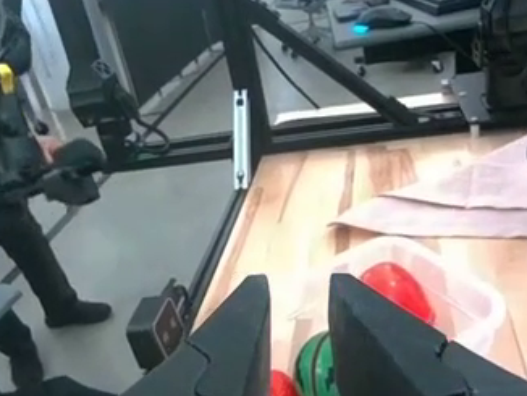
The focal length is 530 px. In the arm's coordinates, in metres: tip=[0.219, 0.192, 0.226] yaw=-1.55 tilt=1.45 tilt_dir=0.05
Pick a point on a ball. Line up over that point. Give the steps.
Ball: pixel (314, 367)
Where the gripper would land: below the picture
Offset right in the picture ≈ -0.003 m
Offset up in the picture ≈ 0.170 m
Picture right, in the arm's axes = (cos(yaw), sin(yaw)) = (cos(-1.55), sin(-1.55)) = (0.021, -1.000)
Picture up, in the arm's axes = (-sin(yaw), cos(yaw)) = (1.000, 0.021)
Move = offset right × picture right + offset up × picture up = -0.003 × (0.021, -1.000) + 0.170 × (1.000, 0.021) = (0.170, 0.007) m
Target = tip + move = (0.219, 0.192) + (0.170, 0.007) = (0.389, 0.199) m
Length of the move = √(0.170² + 0.007²) = 0.170 m
Already lined up (within 0.02 m)? 0.170 ≥ 0.02, so no
